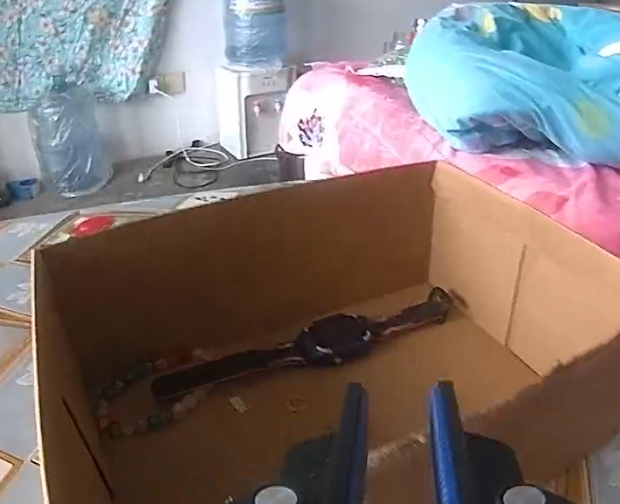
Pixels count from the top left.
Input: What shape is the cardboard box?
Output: The cardboard box is rectangular with an open top.
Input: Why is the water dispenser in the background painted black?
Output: The water dispenser is actually white, not black.
Input: Does the blue quilt @ [535, 86] fall at a range of less than 30 cm from the camera? (yes/no)
Output: No.
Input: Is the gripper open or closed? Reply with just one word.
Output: Open
Input: Seen from the camera, which is farther off, the spot at [496, 491] or the spot at [492, 256]?
Output: The spot at [492, 256].
